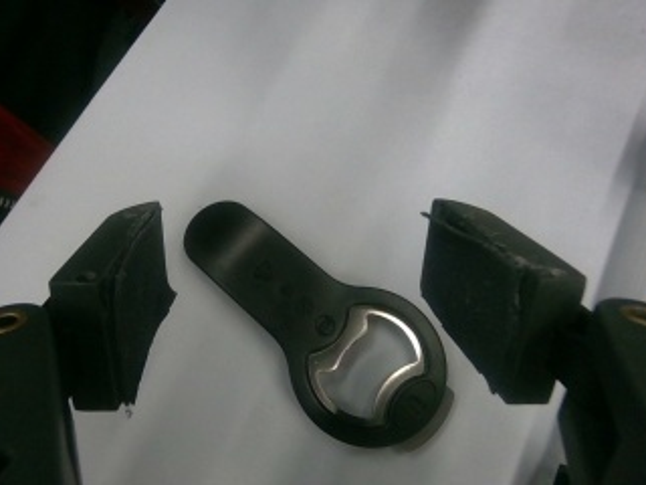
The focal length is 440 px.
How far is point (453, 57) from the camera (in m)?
0.171
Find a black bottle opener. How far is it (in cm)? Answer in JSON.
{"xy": [315, 312], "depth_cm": 13.4}
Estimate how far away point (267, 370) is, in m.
0.140
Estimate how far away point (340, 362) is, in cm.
13.3
